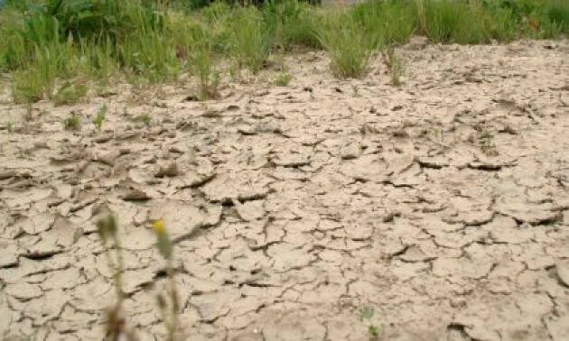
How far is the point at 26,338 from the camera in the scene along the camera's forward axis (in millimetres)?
1265

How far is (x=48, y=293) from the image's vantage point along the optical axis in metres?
1.42

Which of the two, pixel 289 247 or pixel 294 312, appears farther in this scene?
pixel 289 247

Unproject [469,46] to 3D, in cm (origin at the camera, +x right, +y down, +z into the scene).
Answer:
(136, -91, 377)

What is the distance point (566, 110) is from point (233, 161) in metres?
1.65

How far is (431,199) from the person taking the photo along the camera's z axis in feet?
5.93

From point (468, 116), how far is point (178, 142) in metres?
1.36

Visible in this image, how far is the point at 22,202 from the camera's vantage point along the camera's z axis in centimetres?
183

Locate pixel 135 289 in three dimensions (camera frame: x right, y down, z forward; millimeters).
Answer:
(-415, 331, 1428)

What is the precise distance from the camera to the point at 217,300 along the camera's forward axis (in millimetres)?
1386

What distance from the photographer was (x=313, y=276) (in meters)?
1.46

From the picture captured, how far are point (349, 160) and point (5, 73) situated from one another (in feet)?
7.74

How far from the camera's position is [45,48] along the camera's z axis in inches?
116

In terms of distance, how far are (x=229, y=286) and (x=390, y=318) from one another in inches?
17.7

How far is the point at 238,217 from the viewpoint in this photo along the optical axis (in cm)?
176

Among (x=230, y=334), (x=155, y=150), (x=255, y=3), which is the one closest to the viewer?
(x=230, y=334)

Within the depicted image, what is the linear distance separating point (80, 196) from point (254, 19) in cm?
240

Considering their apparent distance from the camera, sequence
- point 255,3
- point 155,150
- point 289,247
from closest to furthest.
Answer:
point 289,247 < point 155,150 < point 255,3

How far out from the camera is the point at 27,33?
317cm

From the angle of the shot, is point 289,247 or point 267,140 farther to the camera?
point 267,140

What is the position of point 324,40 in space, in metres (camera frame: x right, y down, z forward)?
(0.27, -0.87, 3.42)

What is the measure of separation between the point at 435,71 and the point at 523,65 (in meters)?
0.56

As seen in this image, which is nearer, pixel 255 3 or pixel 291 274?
pixel 291 274
